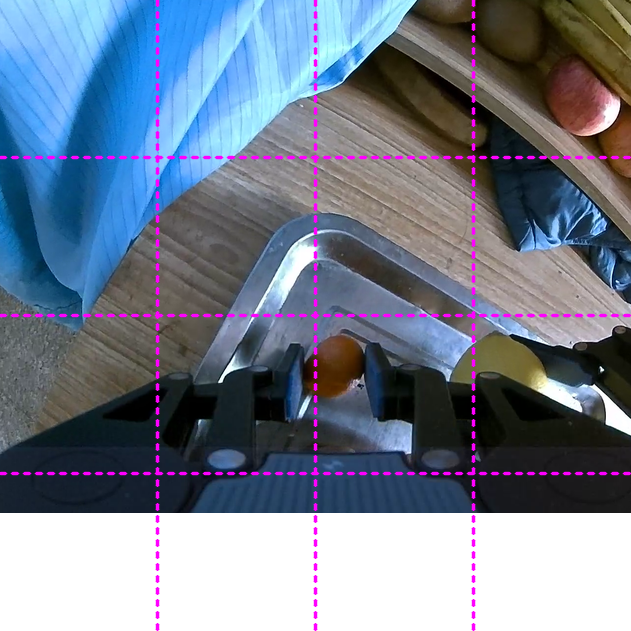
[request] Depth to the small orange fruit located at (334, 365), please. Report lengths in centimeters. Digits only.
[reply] 14.1
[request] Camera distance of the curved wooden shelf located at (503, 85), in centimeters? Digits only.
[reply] 21.0
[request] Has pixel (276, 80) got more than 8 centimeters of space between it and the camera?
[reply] Yes.
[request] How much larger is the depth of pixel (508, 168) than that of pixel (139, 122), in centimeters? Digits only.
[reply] 12.9
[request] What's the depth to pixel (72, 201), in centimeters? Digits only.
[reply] 15.3
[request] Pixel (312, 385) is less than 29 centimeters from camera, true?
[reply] Yes.
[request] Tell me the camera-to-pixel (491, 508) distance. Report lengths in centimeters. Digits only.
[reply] 4.2
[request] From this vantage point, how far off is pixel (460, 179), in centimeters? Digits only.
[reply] 25.3
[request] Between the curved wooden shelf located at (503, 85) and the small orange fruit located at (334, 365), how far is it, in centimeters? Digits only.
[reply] 21.6
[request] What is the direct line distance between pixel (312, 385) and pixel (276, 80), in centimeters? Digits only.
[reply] 14.3
